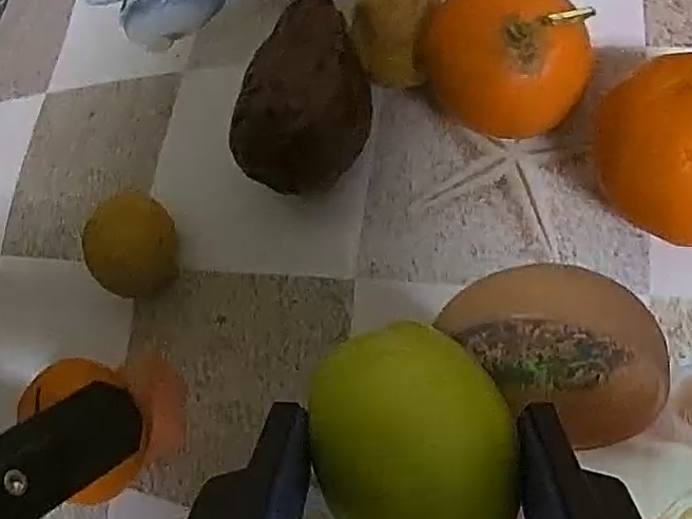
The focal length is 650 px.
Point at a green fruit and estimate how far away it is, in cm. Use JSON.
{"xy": [411, 433], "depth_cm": 10.0}
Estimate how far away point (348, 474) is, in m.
0.10
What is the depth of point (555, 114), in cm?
13.0
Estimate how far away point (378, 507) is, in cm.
9.8
